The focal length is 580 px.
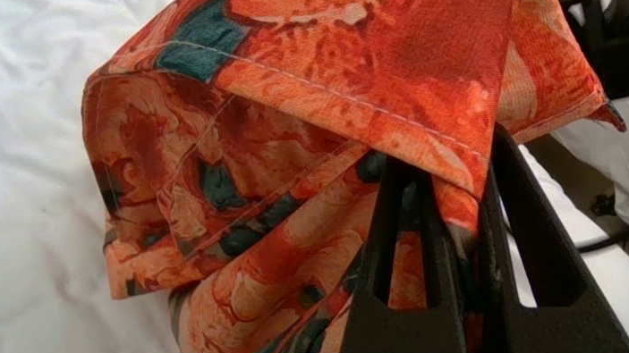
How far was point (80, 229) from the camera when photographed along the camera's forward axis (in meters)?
0.47

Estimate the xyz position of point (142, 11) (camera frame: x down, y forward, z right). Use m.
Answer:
(-0.164, 0.595, -0.166)

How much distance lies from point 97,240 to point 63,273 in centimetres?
3.2

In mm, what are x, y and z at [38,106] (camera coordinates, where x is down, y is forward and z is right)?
(-58, 511, -224)

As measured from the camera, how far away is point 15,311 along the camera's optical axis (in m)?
0.43

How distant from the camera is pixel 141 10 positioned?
1.959 ft

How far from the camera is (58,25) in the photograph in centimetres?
55.8

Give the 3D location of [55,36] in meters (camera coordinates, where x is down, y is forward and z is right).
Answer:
(-0.126, 0.550, -0.229)

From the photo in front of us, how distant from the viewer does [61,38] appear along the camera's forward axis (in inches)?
21.70

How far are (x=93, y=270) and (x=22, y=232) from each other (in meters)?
0.06

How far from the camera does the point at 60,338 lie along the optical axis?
425 millimetres

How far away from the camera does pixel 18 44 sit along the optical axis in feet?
1.76

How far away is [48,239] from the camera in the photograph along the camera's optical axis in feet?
1.50

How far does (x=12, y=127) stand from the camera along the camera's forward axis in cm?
49.5
